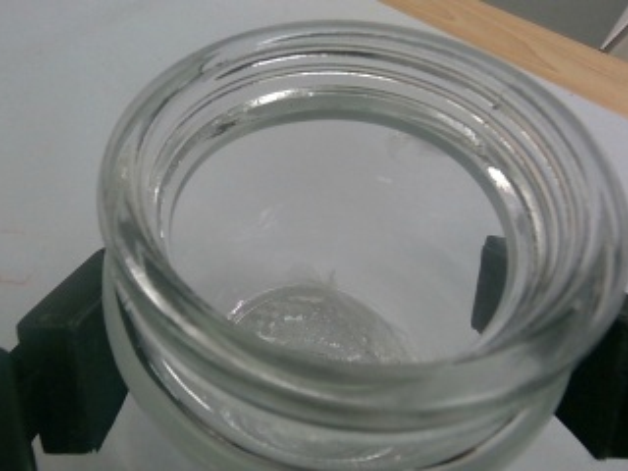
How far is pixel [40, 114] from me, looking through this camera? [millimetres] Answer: 201
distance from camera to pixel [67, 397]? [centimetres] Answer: 6.3
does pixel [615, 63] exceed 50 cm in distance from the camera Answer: no
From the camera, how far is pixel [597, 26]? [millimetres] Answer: 1201
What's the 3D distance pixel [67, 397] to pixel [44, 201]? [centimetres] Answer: 13.7
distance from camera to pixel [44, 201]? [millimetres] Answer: 170
